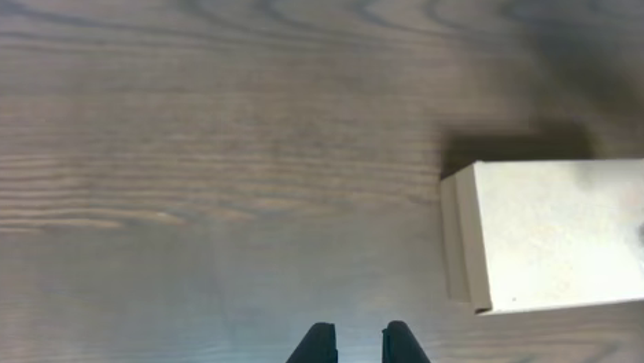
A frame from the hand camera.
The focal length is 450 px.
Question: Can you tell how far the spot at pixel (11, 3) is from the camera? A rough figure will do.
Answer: 51 centimeters

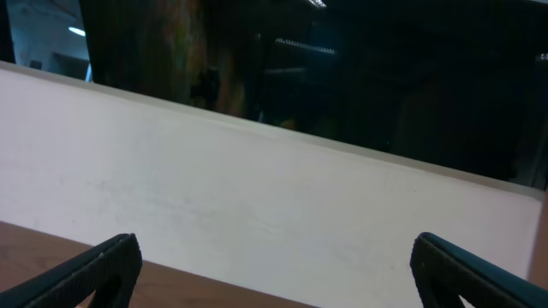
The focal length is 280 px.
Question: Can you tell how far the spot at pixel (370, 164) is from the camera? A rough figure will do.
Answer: 62 centimeters

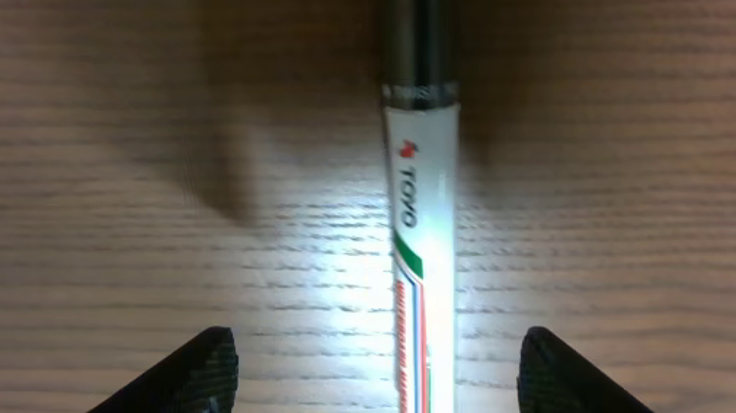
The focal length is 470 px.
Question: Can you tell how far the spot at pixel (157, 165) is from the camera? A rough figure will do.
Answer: 11 centimeters

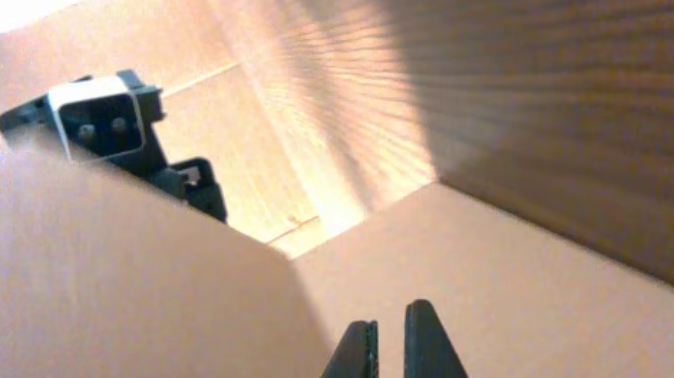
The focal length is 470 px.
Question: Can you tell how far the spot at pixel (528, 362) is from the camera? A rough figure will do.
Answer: 14 centimeters

